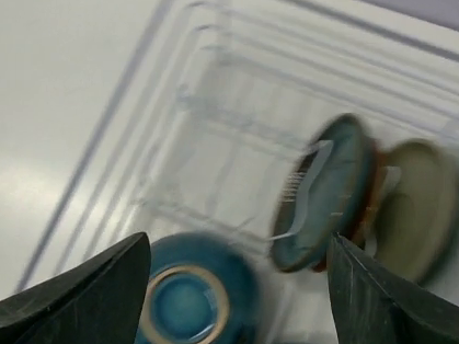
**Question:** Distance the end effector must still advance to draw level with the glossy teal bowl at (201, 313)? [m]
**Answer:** 0.046 m

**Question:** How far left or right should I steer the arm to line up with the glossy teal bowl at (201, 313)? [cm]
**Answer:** 3.1 cm to the left

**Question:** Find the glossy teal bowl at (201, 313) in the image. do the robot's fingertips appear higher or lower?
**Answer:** higher

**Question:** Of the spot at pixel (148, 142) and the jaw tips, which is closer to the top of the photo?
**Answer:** the spot at pixel (148, 142)

